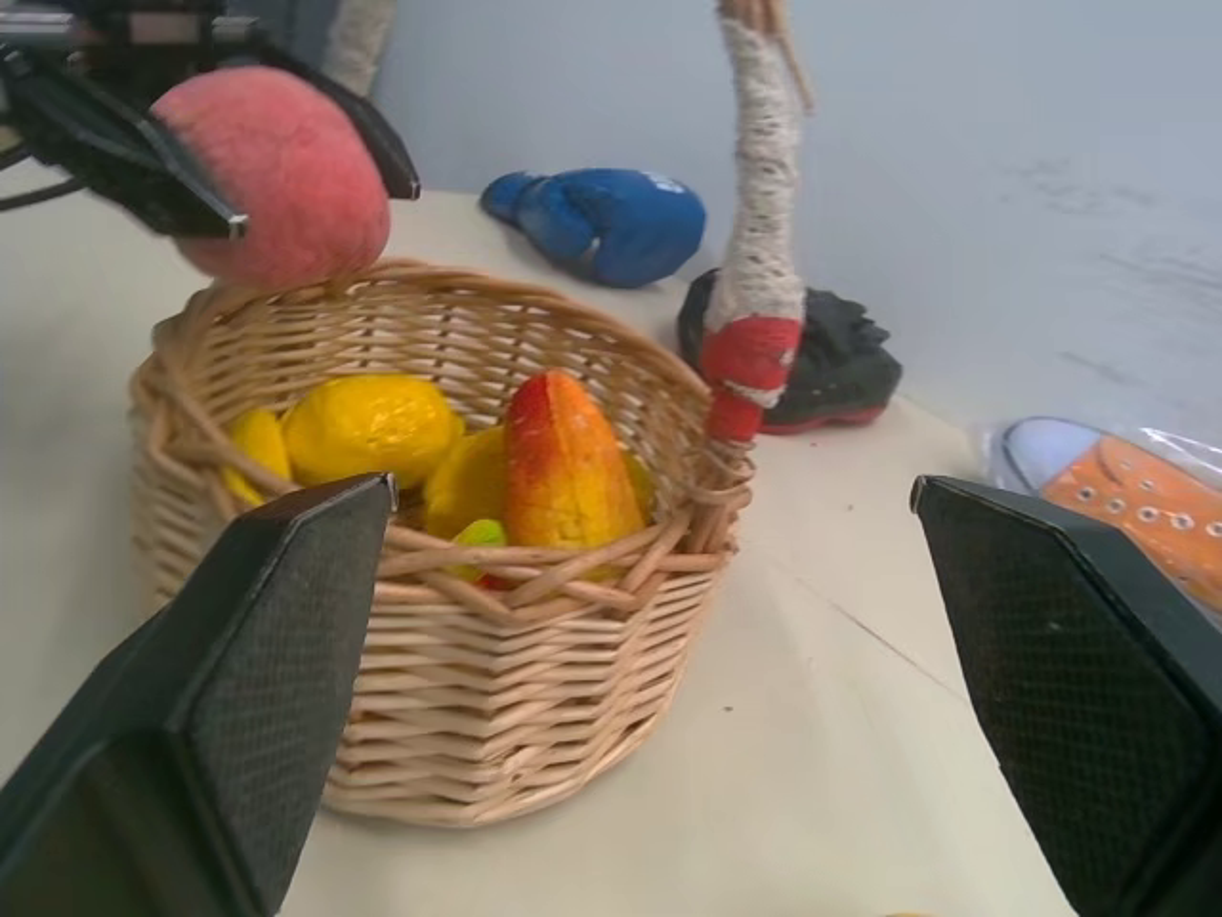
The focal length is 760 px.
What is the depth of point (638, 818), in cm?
23.5
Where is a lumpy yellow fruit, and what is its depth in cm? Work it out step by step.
Position in the image: (365, 425)
Edge pixels: (283, 431), (464, 431)
Size in pixels = 464 - 283 = 181 px
True size ≈ 7.2 cm
Depth = focal length * true size / size in pixels = 760 * 7.2 / 181 = 30.2 cm
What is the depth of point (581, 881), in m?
0.211
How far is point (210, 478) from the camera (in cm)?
18.7
